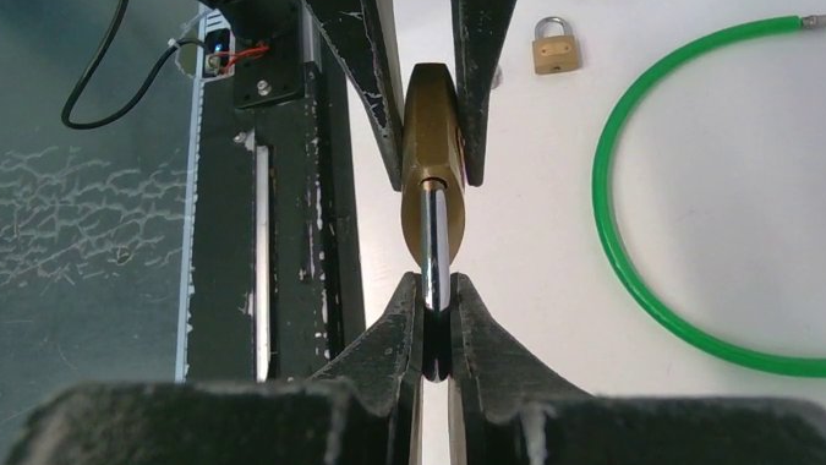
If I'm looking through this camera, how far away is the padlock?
45.4 cm
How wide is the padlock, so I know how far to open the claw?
3.6 cm
